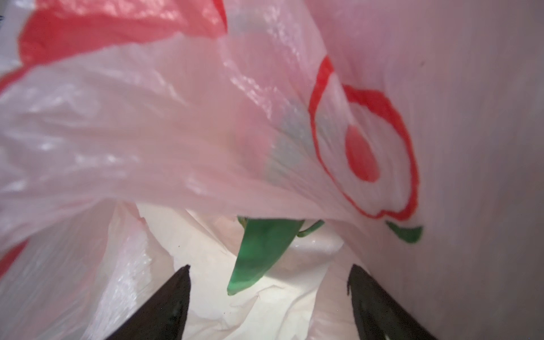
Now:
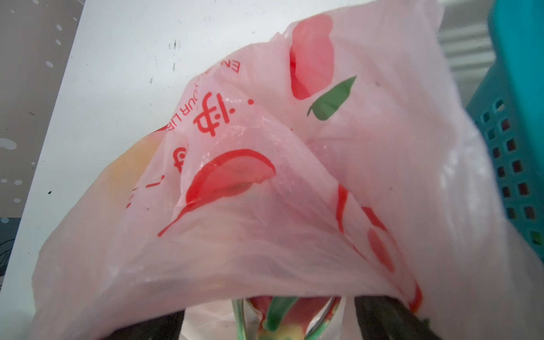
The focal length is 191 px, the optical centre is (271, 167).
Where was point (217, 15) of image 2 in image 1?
out of view
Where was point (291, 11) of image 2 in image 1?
out of view
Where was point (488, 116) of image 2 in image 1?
out of view
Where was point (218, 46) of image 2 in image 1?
out of view
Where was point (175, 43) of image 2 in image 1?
out of view
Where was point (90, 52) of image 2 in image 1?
out of view
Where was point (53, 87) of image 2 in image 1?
out of view
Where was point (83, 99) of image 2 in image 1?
out of view
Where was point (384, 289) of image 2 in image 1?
moved
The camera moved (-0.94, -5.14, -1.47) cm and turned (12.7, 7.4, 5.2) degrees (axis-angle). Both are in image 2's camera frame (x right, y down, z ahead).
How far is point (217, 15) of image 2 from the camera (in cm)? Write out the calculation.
In image 1: out of view, so can't triangulate
Depth by eye ≈ 27.3 cm
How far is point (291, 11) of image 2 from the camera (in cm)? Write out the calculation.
In image 1: out of view, so can't triangulate
Depth by eye ≈ 24.1 cm
